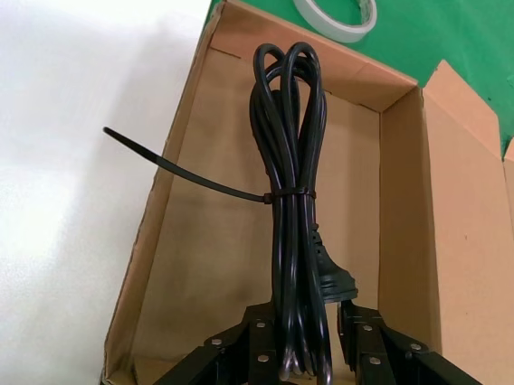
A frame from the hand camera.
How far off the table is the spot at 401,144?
roughly 22 mm
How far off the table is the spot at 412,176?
roughly 32 mm
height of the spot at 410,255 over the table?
roughly 27 mm
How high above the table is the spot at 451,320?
roughly 41 mm
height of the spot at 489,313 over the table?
roughly 23 mm
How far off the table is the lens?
roughly 231 mm
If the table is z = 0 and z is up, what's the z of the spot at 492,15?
roughly 0 mm
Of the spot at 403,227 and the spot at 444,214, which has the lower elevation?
the spot at 403,227
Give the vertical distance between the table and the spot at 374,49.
roughly 0 mm
